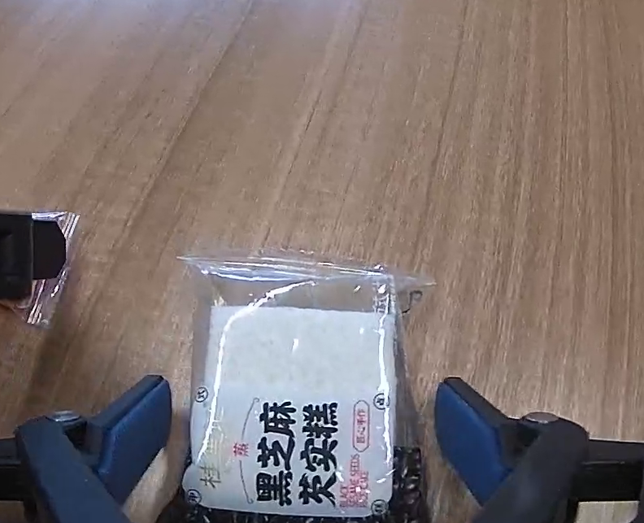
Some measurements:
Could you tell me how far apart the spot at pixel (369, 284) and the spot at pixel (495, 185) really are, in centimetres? Roughly 8.1 centimetres in a straight line.
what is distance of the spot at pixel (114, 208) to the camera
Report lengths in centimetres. Maybe 21.0 centimetres.
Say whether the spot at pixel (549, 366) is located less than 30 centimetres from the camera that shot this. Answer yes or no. yes
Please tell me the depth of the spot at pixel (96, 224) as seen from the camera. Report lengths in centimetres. I'd estimate 20.7 centimetres.
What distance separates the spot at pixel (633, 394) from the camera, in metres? 0.166 metres from the camera.
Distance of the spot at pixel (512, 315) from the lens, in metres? Roughly 0.182 metres from the viewpoint.
